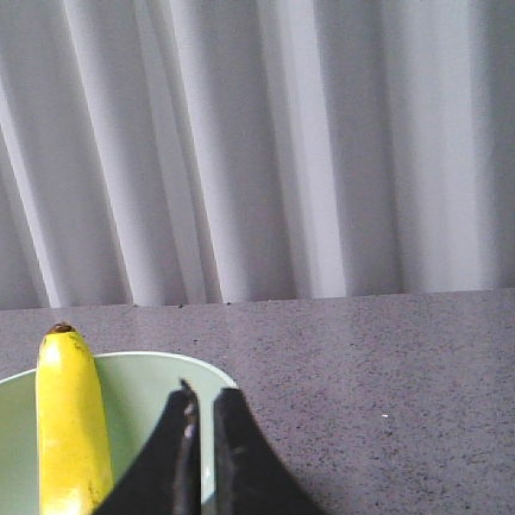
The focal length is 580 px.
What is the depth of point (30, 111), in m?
0.739
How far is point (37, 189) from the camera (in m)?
0.775
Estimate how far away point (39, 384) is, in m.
0.349
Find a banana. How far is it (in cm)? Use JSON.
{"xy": [74, 445], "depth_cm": 32.7}
